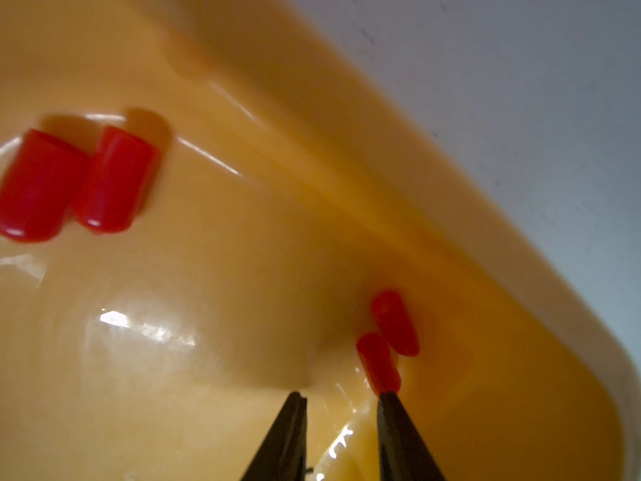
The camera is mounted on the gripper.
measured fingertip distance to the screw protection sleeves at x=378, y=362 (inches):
0.7
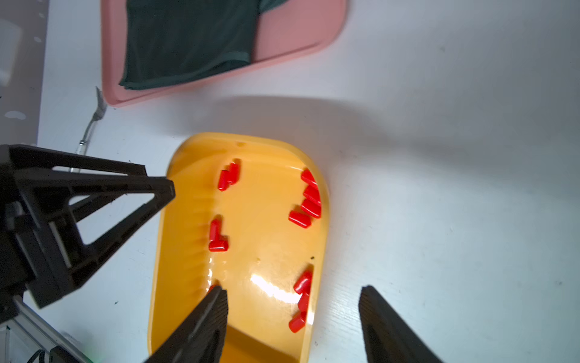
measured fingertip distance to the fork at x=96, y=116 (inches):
17.3
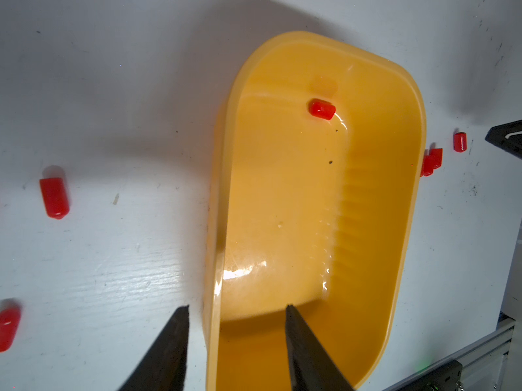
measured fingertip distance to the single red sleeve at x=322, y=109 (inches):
6.7
